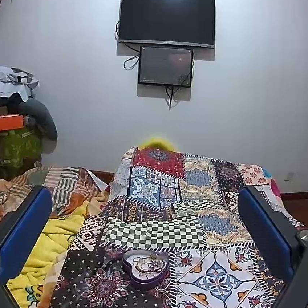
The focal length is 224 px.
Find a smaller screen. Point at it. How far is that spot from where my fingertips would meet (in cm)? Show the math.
Where the fingertips would meet: at (144, 182), depth ≈ 13.1 cm
Smaller screen: at (165, 65), depth ≈ 160.3 cm
Forward = object depth - fingertip depth = 160.3 - 13.1 = 147.2 cm
Right of the fingertips ≈ 15.1 cm
Down from the fingertips ≈ -46.5 cm
Distance = sqrt(forward^2 + right^2 + down^2) = sqrt(147.2^2 + 15.1^2 + (-46.5)^2) = 155.1 cm
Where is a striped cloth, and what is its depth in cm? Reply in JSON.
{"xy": [68, 185], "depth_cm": 113.8}
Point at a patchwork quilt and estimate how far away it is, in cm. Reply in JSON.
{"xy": [202, 275], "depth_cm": 39.4}
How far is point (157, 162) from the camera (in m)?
1.000
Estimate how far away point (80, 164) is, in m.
1.893
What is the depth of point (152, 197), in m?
0.818
